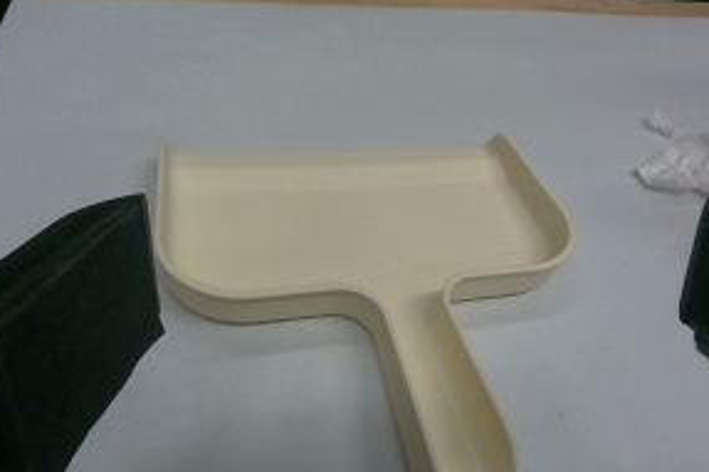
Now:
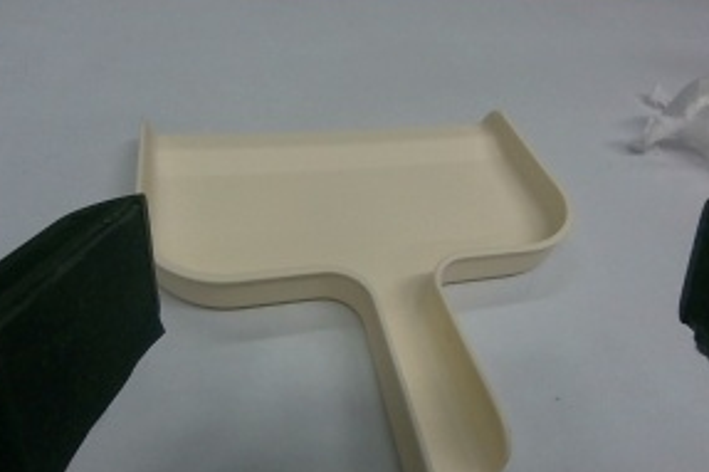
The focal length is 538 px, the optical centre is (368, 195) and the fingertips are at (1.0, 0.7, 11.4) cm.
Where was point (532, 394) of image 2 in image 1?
[537, 410]
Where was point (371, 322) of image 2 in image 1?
[382, 338]
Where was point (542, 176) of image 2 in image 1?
[545, 199]
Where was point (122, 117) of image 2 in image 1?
[140, 136]
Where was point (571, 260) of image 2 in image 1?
[574, 281]
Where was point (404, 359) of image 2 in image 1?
[414, 372]
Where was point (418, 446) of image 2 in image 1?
[429, 456]
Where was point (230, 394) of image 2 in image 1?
[244, 406]
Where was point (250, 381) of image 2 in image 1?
[264, 394]
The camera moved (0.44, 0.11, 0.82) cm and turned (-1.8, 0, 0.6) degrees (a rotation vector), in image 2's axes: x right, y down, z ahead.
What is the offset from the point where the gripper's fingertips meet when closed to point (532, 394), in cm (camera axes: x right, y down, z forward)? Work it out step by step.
In image 1: (537, 410)
Lens distortion: small
With the camera's turn undone = (537, 410) rotated by (1.8, 0, -0.6) degrees = (537, 389)
Shift in x = 537 - 532 = 5 px, too small to triangulate
Depth by eye: about 17.9 cm
Right of the camera = (x - centre x) * depth / focal length = (532 - 368) * 17.9 / 538 = 5.5 cm
Down from the camera = (y - centre y) * depth / focal length = (394 - 195) * 17.9 / 538 = 6.6 cm
Offset = (right, down, depth) - fingertips = (5.5, 6.6, 17.9) - (1.0, 0.7, 11.4) = (4.5, 5.9, 6.5) cm
Between the fingers? no
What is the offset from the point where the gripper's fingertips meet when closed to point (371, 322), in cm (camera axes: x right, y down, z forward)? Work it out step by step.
In image 1: (382, 338)
Lens distortion: small
With the camera's turn undone = (382, 338) rotated by (1.8, 0, -0.6) degrees = (383, 320)
Shift in x = 383 - 371 = 12 px
Pixels from centre = 383 - 368 = 15 px
Depth = (focal length * move right - pixels from centre * move ahead) / shift = (538 * 0.44 - 15 * 0.82) / 12 = (236.72 - 12.3) / 12 = 224.42 / 12 = 18.7 cm
Right of the camera = (x - centre x) * depth / focal length = (371 - 368) * 18.7 / 538 = 0.1 cm
Down from the camera = (y - centre y) * depth / focal length = (322 - 195) * 18.7 / 538 = 4.4 cm
Offset = (right, down, depth) - fingertips = (0.1, 4.4, 18.7) - (1.0, 0.7, 11.4) = (-0.9, 3.7, 7.3) cm
Between the fingers? no
